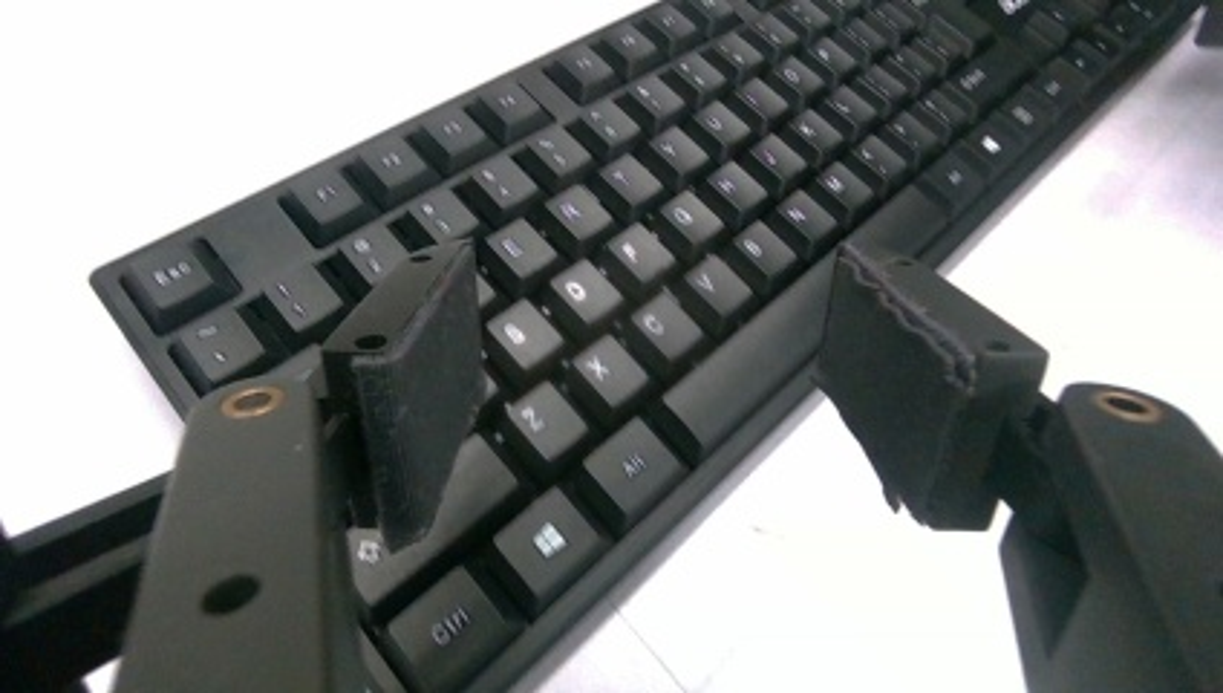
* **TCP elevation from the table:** 0.056 metres
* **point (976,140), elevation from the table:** 0.020 metres
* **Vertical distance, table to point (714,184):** 0.021 metres
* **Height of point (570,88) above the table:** 0.020 metres
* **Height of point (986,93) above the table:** 0.021 metres
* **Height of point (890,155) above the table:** 0.021 metres
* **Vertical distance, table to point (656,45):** 0.020 metres
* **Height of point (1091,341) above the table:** 0.000 metres
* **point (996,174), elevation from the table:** 0.018 metres
